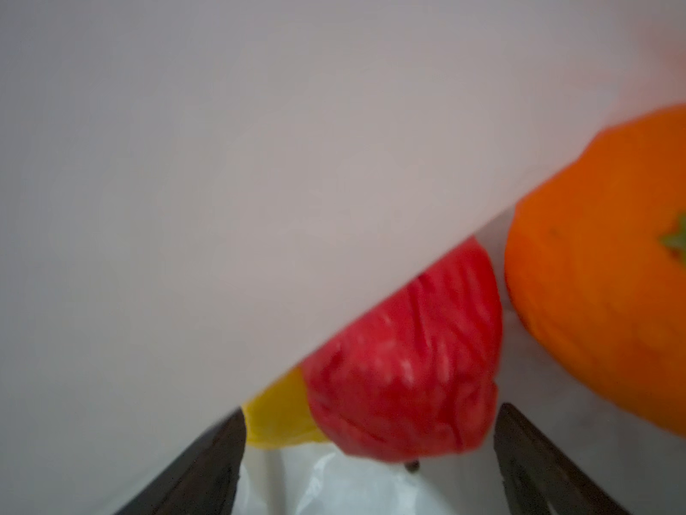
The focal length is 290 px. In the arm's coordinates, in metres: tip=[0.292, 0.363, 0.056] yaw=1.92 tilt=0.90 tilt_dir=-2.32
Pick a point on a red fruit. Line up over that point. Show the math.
Red fruit: pixel (410, 370)
Going straight down, the gripper lands at: (368, 419)
Gap right in the image ≈ 0.025 m
Gap up in the image ≈ 0.015 m
Image right, in the arm's axes = (cos(yaw), sin(yaw)) = (cos(1.92), sin(1.92)) = (-0.342, 0.940)
Image up, in the arm's axes = (-sin(yaw), cos(yaw)) = (-0.940, -0.342)
Move = gap right × image right + gap up × image up = 0.025 × (-0.342, 0.940) + 0.015 × (-0.940, -0.342) = (-0.023, 0.018) m
New position = tip + move = (0.292, 0.363) + (-0.023, 0.018) = (0.269, 0.381) m
Distance to move = √((-0.023)² + 0.018²) = 0.029 m
Lined up to begin with (within 0.02 m)? 0.029 ≥ 0.02, so no
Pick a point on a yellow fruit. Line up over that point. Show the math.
Yellow fruit: pixel (278, 414)
Going straight down, the gripper lands at: (368, 419)
Gap right in the image ≈ -0.038 m
Gap up in the image ≈ -0.002 m
Image right, in the arm's axes = (cos(yaw), sin(yaw)) = (cos(1.92), sin(1.92)) = (-0.342, 0.940)
Image up, in the arm's axes = (-sin(yaw), cos(yaw)) = (-0.940, -0.342)
Move = gap right × image right + gap up × image up = -0.038 × (-0.342, 0.940) + (-0.002) × (-0.940, -0.342) = (0.015, -0.035) m
New position = tip + move = (0.292, 0.363) + (0.015, -0.035) = (0.307, 0.328) m
Distance to move = √(0.015² + (-0.035)²) = 0.038 m
Lined up to begin with (within 0.02 m)? 0.038 ≥ 0.02, so no
